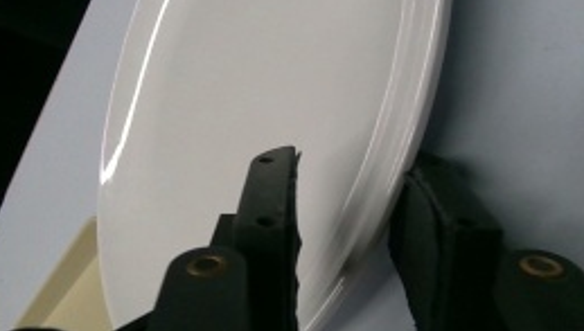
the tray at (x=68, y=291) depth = 30.8 centimeters
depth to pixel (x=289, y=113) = 14.3 centimeters
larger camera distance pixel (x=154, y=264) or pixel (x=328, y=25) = Pixel (x=154, y=264)
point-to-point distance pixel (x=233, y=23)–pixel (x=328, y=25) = 6.6 centimeters
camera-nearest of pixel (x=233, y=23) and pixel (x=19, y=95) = Pixel (x=233, y=23)
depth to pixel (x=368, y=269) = 10.6 centimeters
